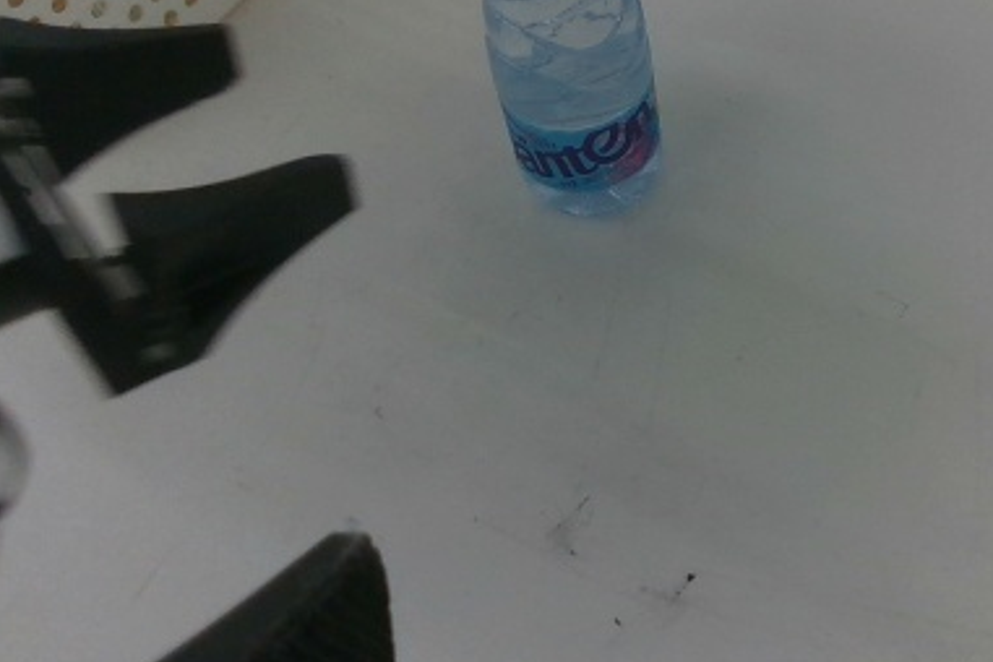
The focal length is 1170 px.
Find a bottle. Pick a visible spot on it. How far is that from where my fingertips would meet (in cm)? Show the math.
Where the fingertips would meet: at (738, 634), depth: about 11.9 cm
Bottle: at (572, 53), depth: about 45.4 cm
Forward = object depth - fingertip depth = 45.4 - 11.9 = 33.5 cm
Right of the fingertips: about -4.4 cm
Down from the fingertips: about -13.3 cm
Distance = sqrt(forward^2 + right^2 + down^2) = sqrt(33.5^2 + (-4.4)^2 + (-13.3)^2) = 36.3 cm
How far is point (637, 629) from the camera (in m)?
0.417
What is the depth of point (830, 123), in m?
0.559
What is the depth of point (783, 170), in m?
0.543
